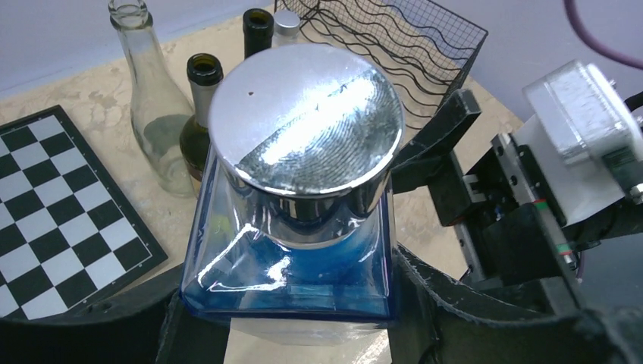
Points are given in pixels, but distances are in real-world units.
From the point at <544, 142>, how far is the point at <578, 95>?
approx. 4.9 cm
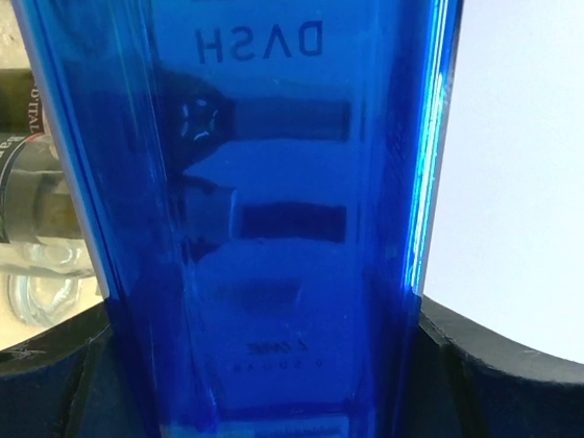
From the point at <234, 166>, how far is the point at <354, 331>?
approx. 3.9 cm
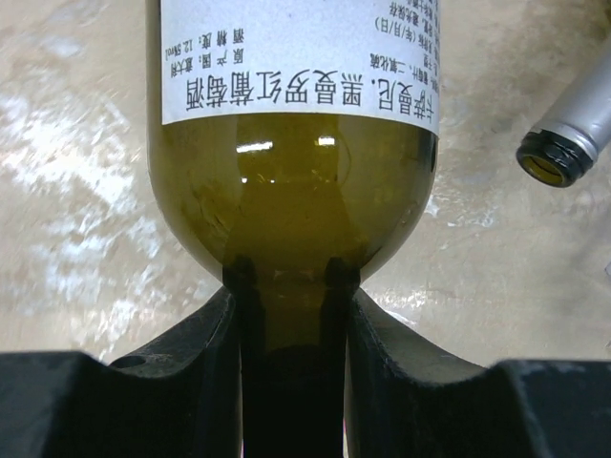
From the point at <320, 291>, how far is the point at <248, 137>?
approx. 4.0 cm
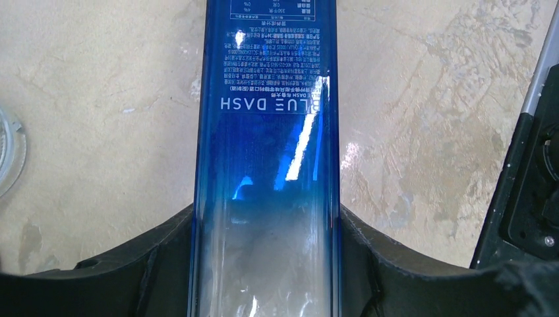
From the point at <15, 134>, how far is the point at <108, 100>?
approx. 6.8 cm
